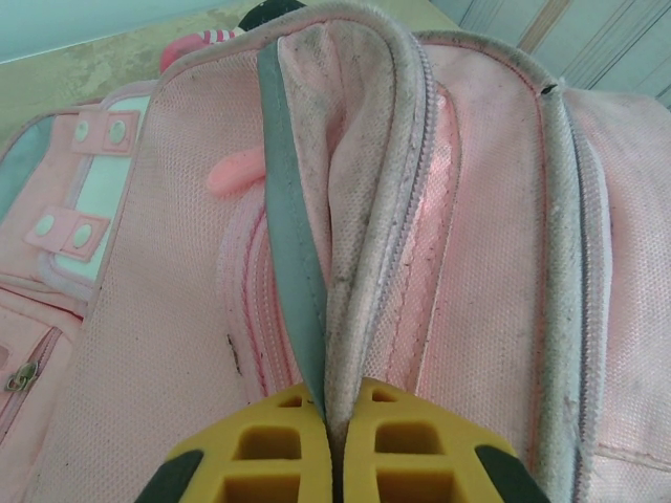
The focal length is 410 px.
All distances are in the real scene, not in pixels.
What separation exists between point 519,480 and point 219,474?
1.62 inches

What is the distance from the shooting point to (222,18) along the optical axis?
1.659 ft

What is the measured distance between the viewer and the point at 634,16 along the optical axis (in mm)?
524

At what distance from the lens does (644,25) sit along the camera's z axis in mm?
522

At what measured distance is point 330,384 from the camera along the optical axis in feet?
0.25

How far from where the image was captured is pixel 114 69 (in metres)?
0.43

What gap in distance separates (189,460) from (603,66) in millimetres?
715

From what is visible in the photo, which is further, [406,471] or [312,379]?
[312,379]

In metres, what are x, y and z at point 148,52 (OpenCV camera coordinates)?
(-0.202, -0.219, 0.449)

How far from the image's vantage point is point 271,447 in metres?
0.07

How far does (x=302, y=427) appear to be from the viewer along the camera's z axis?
0.07 metres

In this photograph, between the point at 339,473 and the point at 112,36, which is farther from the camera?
the point at 112,36

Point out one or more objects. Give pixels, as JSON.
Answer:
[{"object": "grey trim strip", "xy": [288, 241]}, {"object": "backpack", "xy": [472, 263]}]

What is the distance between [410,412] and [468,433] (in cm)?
1.1

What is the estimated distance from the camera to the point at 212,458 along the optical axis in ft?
0.20

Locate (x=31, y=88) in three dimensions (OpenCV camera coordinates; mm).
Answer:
(-288, -157, 391)

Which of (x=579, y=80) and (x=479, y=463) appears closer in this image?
(x=479, y=463)
